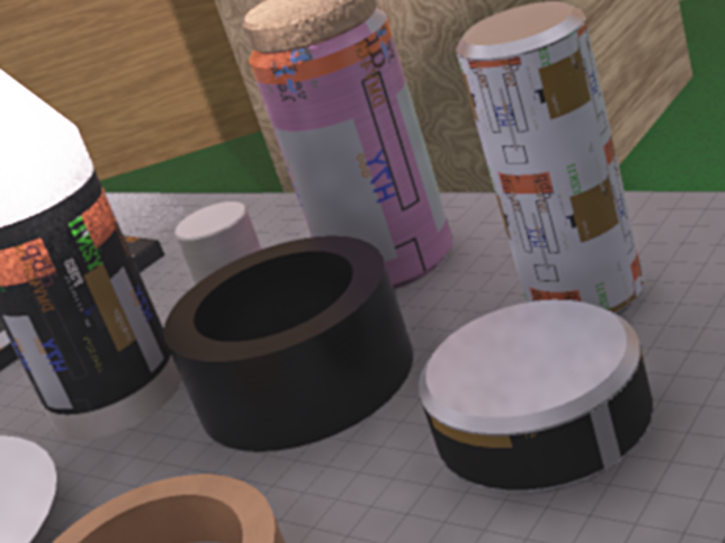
The distance from the camera to the bottle at pixel <44, 244> is 0.511 m.
The distance from the bottle at pixel <44, 244> to the can at pixel <551, 155> is 0.223 m.
The can at pixel <551, 155> is at a depth of 0.475 m.
From the lens, point <490, 218> is about 0.638 m away.
Between point <564, 79> and point <309, 254>, the one that comes first in depth is point <564, 79>.
Measured from the camera, point <551, 467> is 0.418 m away.
The z-distance from the camera to point <365, 540> is 0.434 m.
